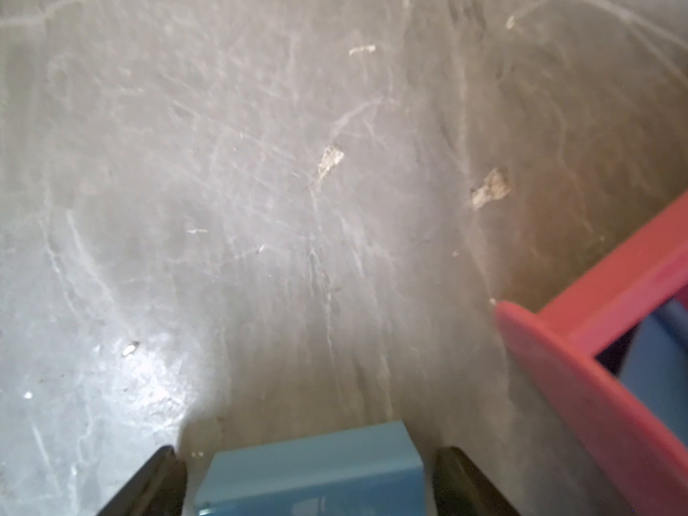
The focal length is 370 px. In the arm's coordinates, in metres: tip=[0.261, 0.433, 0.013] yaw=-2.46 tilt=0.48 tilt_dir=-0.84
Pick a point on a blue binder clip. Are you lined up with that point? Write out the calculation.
Blue binder clip: pixel (312, 499)
Spot straight below the gripper: (303, 466)
Offset right in the image ~ 0.002 m
Offset up in the image ~ 0.000 m
Image right, in the arm's axes = (cos(yaw), sin(yaw)) = (cos(-2.46), sin(-2.46)) = (-0.777, -0.630)
Image up, in the arm's axes = (-sin(yaw), cos(yaw)) = (0.630, -0.777)
Move = offset right * image right + offset up * image up = 0.002 * (-0.777, -0.630) + 0.000 * (0.630, -0.777) = (-0.002, -0.001) m
Goal = tip + move = (0.261, 0.433) + (-0.002, -0.001) = (0.259, 0.432) m
Distance to move = sqrt((-0.002)**2 + (-0.001)**2) = 0.002 m
Lined up (within 0.02 m)? 0.002 < 0.02, so yes
